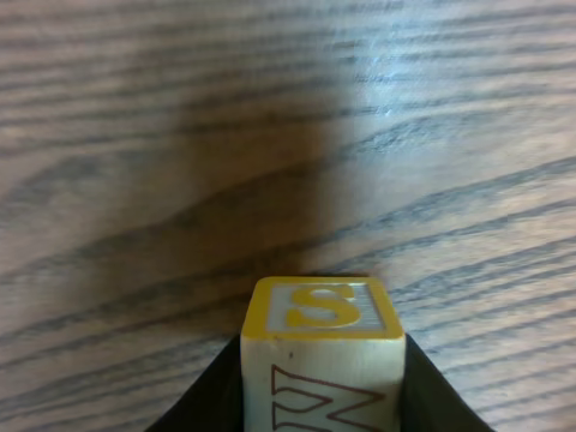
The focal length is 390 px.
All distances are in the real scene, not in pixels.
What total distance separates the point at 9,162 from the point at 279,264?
0.068 metres

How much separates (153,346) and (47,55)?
0.242ft

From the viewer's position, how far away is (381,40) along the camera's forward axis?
8.7 cm

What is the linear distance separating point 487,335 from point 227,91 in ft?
0.305

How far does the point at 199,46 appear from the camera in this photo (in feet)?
0.290

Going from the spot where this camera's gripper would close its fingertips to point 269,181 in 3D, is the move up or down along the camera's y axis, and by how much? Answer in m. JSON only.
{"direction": "up", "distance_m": 0.042}

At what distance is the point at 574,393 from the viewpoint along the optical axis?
107 millimetres

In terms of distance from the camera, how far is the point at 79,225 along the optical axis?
0.098m

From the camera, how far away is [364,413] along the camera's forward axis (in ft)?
0.245

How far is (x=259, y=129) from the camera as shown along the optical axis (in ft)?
0.302

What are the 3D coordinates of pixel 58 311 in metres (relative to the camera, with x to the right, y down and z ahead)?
(-0.059, 0.024, 0.104)

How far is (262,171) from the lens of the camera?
94 mm

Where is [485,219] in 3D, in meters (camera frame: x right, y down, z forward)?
(0.050, 0.001, 0.096)

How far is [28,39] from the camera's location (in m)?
0.089

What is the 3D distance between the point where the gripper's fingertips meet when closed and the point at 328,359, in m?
0.023

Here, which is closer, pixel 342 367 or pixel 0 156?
pixel 342 367

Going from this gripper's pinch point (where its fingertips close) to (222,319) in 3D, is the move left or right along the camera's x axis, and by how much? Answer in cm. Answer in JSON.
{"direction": "left", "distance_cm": 2.3}

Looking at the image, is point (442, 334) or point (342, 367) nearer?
point (342, 367)

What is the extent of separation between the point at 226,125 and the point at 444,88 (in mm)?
52

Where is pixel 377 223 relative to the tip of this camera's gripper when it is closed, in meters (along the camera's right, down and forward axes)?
(0.016, -0.032, 0.002)

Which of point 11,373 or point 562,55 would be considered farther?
point 11,373

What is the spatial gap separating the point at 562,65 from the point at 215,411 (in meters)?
0.104

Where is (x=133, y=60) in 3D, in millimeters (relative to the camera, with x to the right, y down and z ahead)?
(-34, -35, 90)

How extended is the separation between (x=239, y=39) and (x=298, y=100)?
1.9cm

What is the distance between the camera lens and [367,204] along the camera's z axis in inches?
3.77
